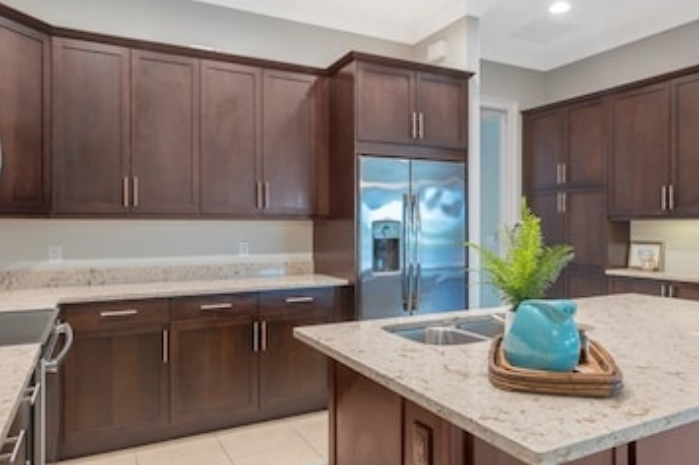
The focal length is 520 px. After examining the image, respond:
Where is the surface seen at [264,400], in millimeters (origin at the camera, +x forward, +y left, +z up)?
(3549, 571, -1155)

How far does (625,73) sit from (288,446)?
4409 millimetres

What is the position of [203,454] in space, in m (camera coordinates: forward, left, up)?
(3.11, 0.86, -1.33)

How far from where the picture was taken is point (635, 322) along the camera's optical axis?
210 centimetres

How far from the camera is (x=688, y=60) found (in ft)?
14.0

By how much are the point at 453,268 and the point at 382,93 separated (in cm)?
144

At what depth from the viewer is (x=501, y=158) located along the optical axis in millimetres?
5474

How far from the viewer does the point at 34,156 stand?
3.27 metres

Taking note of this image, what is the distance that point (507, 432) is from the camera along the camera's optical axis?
39.3 inches

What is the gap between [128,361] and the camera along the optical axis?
3.18 meters

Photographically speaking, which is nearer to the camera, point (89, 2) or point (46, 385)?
point (46, 385)

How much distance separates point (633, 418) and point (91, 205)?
3.33 meters

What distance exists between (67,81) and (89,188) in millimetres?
677

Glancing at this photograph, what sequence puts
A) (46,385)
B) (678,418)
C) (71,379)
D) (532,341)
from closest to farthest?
(678,418)
(532,341)
(46,385)
(71,379)

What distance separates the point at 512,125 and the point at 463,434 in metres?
4.68

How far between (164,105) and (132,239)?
3.20ft

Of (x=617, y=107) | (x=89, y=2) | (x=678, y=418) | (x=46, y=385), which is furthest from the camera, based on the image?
(x=617, y=107)

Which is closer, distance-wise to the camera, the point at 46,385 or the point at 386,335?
the point at 386,335

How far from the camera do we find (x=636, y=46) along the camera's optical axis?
185 inches

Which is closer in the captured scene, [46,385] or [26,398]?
[26,398]

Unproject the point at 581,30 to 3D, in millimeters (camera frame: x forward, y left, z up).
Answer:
(4823, -2197, 1895)

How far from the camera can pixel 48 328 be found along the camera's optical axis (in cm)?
214

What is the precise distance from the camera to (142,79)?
141 inches
